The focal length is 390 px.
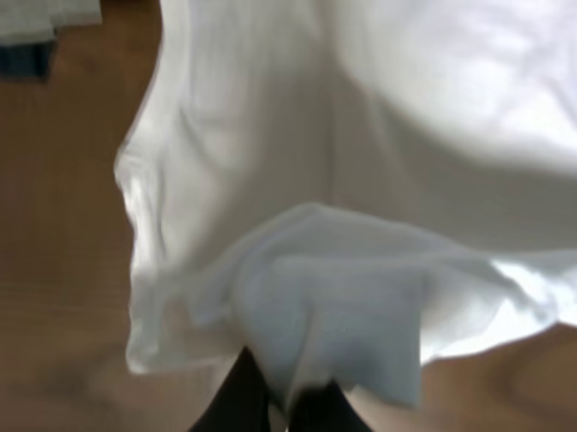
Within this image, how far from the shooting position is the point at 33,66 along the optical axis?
0.251m

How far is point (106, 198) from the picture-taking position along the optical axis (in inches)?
10.32

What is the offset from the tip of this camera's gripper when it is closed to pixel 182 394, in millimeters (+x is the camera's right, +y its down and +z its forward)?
(-71, 90, 172)

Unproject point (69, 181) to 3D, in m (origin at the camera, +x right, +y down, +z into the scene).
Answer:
(-0.150, -0.023, 0.261)

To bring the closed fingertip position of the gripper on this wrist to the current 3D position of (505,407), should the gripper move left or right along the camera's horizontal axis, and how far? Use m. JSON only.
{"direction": "right", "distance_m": 0.155}

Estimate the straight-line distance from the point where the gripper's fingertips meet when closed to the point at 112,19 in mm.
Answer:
262

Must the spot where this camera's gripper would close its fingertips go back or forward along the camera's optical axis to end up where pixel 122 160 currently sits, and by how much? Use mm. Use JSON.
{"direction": "forward", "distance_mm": 161}

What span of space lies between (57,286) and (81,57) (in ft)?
0.517

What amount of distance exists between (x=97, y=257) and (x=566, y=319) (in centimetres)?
32.5

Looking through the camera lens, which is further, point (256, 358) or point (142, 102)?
point (142, 102)

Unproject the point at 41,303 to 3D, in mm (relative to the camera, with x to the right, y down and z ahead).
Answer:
(-170, 60, 263)

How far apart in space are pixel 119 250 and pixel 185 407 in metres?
0.118

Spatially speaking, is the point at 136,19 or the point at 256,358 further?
the point at 136,19

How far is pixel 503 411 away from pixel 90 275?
0.301m

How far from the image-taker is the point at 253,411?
2.37 inches

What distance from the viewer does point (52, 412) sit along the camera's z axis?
26.5 cm

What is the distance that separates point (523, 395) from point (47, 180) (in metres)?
0.361

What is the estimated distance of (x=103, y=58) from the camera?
10.23 inches

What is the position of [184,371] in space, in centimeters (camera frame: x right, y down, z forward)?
(-7.2, 10.7, 26.6)

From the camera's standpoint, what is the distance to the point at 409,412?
0.272m

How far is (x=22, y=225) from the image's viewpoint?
261mm

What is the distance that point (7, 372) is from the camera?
0.263 meters

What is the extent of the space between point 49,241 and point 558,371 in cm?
36.4

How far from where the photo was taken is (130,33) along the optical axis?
0.260 metres
